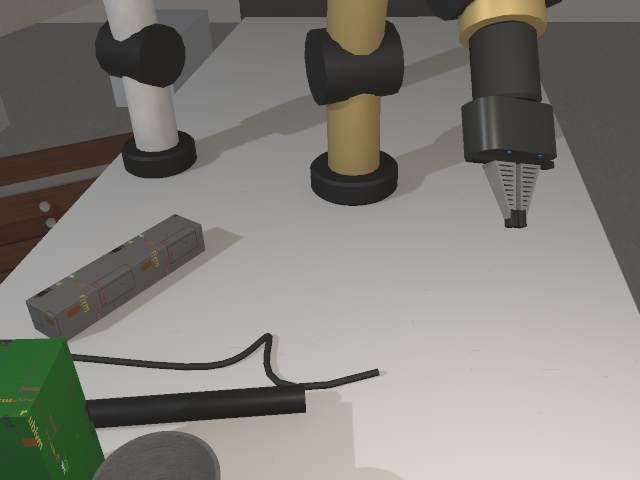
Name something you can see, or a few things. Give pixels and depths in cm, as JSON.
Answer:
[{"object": "box", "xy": [115, 278], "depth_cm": 70.2}]

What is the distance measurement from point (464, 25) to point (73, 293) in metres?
0.464

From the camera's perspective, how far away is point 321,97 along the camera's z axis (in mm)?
828

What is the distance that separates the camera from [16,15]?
16.081ft

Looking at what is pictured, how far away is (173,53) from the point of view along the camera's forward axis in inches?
36.26

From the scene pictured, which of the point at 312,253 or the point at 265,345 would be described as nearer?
the point at 265,345

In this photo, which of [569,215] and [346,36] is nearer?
[346,36]

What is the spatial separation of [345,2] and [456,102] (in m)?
0.497

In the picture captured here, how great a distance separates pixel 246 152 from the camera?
3.437ft

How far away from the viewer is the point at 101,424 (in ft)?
1.844

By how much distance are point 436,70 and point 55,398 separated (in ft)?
3.648

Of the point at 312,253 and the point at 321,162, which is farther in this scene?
the point at 321,162

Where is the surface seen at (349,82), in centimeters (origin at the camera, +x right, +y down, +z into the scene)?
(3.6, -19.4, 80.5)

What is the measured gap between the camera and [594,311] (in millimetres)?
684

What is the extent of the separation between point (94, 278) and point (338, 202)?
13.34 inches

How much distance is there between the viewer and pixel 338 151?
2.881ft

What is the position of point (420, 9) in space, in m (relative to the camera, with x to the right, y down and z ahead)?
(0.263, -0.603, 1.710)

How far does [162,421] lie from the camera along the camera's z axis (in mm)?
566
